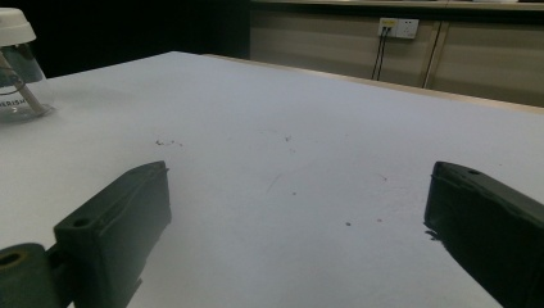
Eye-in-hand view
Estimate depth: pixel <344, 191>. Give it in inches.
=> 9 inches
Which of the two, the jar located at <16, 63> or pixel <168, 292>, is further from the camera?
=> The jar located at <16, 63>
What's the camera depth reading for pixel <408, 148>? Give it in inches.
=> 11 inches
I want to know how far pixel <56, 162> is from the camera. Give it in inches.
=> 10 inches
